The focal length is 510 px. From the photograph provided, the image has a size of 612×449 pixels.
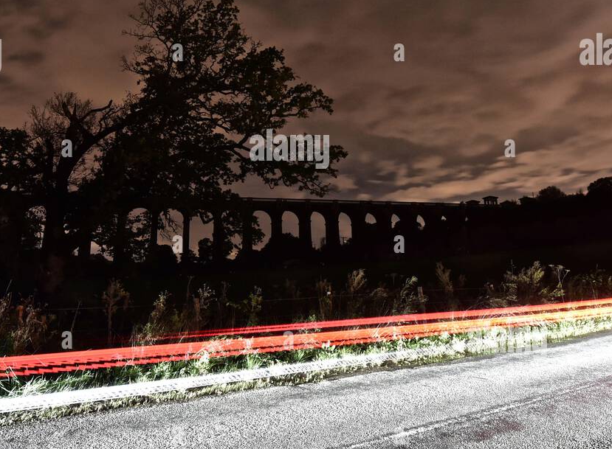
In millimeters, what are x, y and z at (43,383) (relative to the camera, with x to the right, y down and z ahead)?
(-2909, 1755, 5700)

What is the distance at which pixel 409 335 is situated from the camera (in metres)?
9.75

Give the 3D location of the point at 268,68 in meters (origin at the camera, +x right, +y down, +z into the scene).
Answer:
(-1.26, -5.19, 16.49)

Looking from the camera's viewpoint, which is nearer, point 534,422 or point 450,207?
point 534,422

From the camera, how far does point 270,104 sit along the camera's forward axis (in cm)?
1651

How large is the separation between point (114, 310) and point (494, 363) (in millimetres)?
6505

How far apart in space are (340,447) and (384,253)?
5299 centimetres

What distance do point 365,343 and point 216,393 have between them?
3.79 meters

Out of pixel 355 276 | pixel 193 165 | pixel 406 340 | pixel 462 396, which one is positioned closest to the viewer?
pixel 462 396

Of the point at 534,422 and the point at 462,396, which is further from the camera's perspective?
the point at 462,396

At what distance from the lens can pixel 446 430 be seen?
4691 mm

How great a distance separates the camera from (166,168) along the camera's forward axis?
16385mm

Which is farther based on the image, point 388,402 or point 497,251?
point 497,251

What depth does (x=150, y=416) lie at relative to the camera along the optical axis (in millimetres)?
5065

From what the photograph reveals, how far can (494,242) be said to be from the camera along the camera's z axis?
62410 mm

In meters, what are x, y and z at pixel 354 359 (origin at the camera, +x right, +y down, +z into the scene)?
(0.72, 2.02, 7.89)

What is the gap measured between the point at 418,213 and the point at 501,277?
29680 mm

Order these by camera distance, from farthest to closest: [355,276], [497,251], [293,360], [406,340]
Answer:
1. [497,251]
2. [355,276]
3. [406,340]
4. [293,360]

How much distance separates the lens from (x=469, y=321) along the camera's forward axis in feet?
36.8

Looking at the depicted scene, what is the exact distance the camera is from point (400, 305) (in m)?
11.8

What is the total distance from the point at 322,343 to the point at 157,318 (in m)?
2.76

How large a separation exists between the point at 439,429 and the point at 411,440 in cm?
44

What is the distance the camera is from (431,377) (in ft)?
23.1
